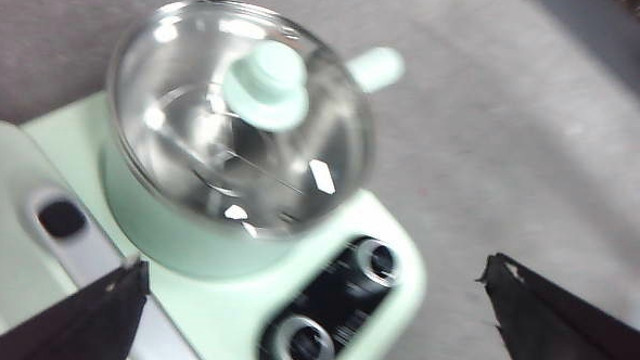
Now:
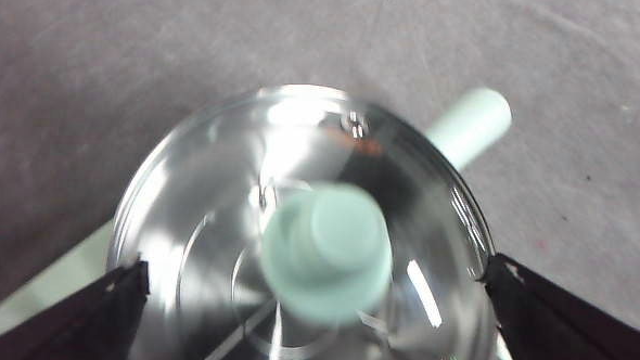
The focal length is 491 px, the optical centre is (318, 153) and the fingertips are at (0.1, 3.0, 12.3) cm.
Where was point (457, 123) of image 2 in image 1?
[361, 64]
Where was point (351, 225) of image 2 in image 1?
[285, 65]
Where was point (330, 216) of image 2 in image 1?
[271, 57]
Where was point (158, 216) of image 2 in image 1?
[146, 68]
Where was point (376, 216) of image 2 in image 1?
[301, 66]
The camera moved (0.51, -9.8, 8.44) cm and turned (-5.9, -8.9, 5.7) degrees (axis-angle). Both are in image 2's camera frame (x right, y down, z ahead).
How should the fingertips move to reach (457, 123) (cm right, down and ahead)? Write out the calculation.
Same point in image 1: (361, 64)
Lens distortion: small
Corrected for the turn = (361, 64) rotated by (5.9, 8.9, -5.7) degrees = (429, 0)
Shift in y = 0 − 123 = -123 px
Pixels from centre = 0 − 153 = -153 px
Depth = (focal length × move down − pixels from centre × move ahead) ÷ shift = (491 × (-9.8) − (-153) × 8.44) ÷ (-123) = (-4811.8 − (-1291.32)) ÷ (-123) = -3520.48 ÷ (-123) = 28.6 cm
Right of the camera = (x − centre x) × depth ÷ focal length = (457 − 318) × 28.6 ÷ 491 = 8.1 cm
Down from the camera = (y − centre y) × depth ÷ focal length = (123 − 153) × 28.6 ÷ 491 = -1.7 cm
Offset = (right, down, depth) − fingertips = (8.1, -1.7, 28.6) − (0.1, 3.0, 12.3) = (8.0, -4.7, 16.3) cm
Between the fingers? no
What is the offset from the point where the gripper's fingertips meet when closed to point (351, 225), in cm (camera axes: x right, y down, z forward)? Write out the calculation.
Same point in image 1: (285, 65)
Lens distortion: small
Corrected for the turn = (285, 65) rotated by (5.9, 8.9, -5.7) degrees = (350, 12)
Shift in y = 12 − 225 = -213 px
Pixels from centre = 12 − 153 = -141 px
Depth = (focal length × move down − pixels from centre × move ahead) ÷ shift = (491 × (-9.8) − (-141) × 8.44) ÷ (-213) = (-4811.8 − (-1190.04)) ÷ (-213) = -3621.76 ÷ (-213) = 17.0 cm
Right of the camera = (x − centre x) × depth ÷ focal length = (351 − 318) × 17.0 ÷ 491 = 1.1 cm
Down from the camera = (y − centre y) × depth ÷ focal length = (225 − 153) × 17.0 ÷ 491 = 2.5 cm
Offset = (right, down, depth) − fingertips = (1.1, 2.5, 17.0) − (0.1, 3.0, 12.3) = (1.0, -0.5, 4.7) cm
Between the fingers? no
